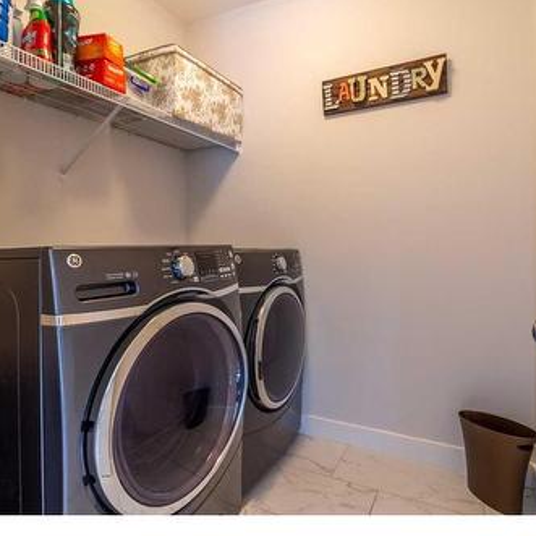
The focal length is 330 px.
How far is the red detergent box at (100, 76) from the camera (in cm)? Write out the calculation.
Edge pixels: (77, 64), (126, 88)
Real size ≈ 21.2 cm
Size in the image = √((126 - 77)² + (88 - 64)²) = 55 px
Distance from the camera = focal length · real size / size in the image = 330 · 21.2 / 55 = 127.2 cm
